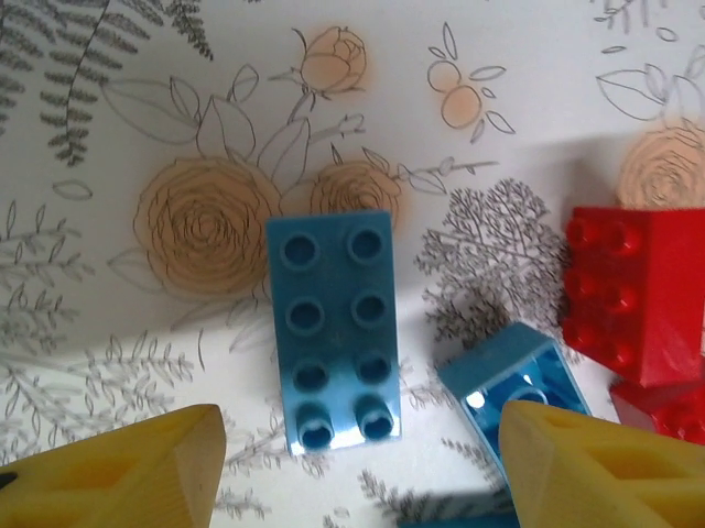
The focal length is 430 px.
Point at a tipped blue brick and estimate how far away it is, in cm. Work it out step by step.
Location: (513, 381)
Edge pixels: (472, 425), (568, 364)
Size in pixels = √((568 - 472)² + (425 - 364)²) = 114 px
True size ≈ 3.2 cm
Distance from the camera = focal length × true size / size in pixels = 430 × 3.2 / 114 = 12.1 cm
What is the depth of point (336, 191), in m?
0.124
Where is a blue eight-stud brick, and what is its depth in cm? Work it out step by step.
Location: (335, 330)
Edge pixels: (328, 215), (344, 446)
Size in pixels = √((344 - 328)² + (446 - 215)²) = 232 px
True size ≈ 6.2 cm
Distance from the camera = focal length × true size / size in pixels = 430 × 6.2 / 232 = 11.5 cm
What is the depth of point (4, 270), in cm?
11.3
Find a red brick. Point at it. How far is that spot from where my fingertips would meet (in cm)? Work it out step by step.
Where the fingertips would meet: pixel (364, 421), depth ≈ 9.4 cm
Red brick: pixel (636, 288), depth ≈ 11.4 cm
Ahead = object depth - fingertip depth = 11.4 - 9.4 = 2.0 cm
Right of the fingertips ≈ 7.3 cm
Down from the fingertips ≈ -2.8 cm
Distance = √(ahead² + right² + down²) = √(2.0² + 7.3² + (-2.8)²) = 8.1 cm
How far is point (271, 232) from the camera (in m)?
0.104
